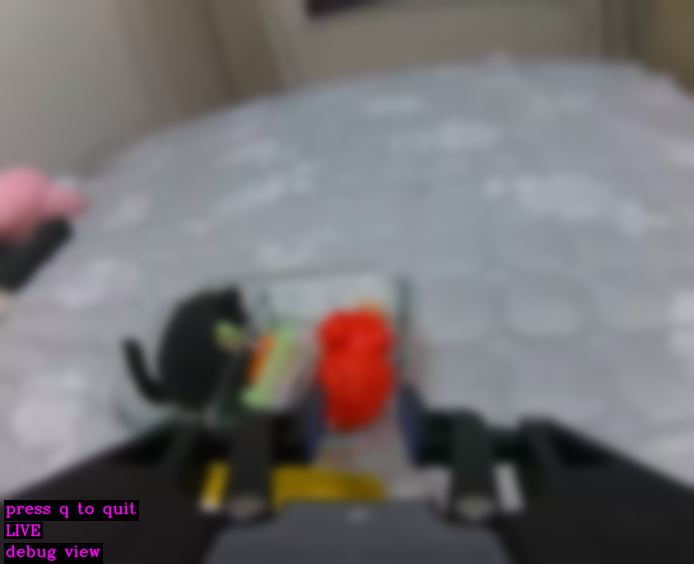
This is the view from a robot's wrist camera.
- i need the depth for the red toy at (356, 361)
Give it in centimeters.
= 21
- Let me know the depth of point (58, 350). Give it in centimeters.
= 38
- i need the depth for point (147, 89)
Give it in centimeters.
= 144
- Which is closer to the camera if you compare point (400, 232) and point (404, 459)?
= point (404, 459)
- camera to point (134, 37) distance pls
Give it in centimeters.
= 131
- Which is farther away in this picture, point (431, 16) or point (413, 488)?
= point (431, 16)
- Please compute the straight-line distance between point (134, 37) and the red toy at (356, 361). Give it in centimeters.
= 187
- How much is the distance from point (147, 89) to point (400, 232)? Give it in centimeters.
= 165
